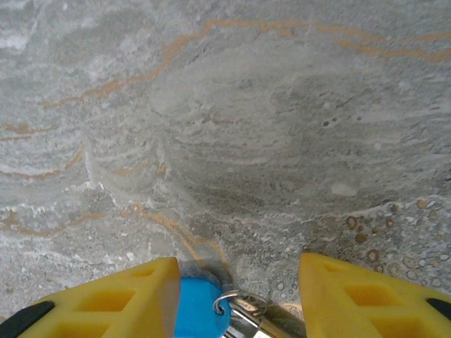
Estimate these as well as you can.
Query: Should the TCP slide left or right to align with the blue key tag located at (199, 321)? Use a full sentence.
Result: The side of the gripper that the blue key tag located at (199, 321) is on is the left.
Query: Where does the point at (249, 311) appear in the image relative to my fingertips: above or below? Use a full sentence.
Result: The point at (249, 311) appears below the fingertips in the image.
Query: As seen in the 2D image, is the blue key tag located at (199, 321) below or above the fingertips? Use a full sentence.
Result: The blue key tag located at (199, 321) appears below the fingertips in the 2D image.
